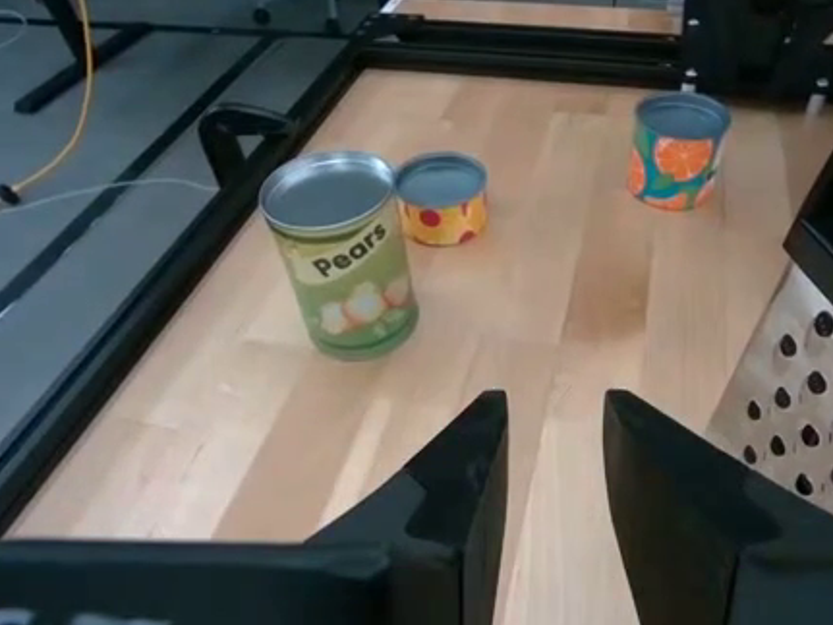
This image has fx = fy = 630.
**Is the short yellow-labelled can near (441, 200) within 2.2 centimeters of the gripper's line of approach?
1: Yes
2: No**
2

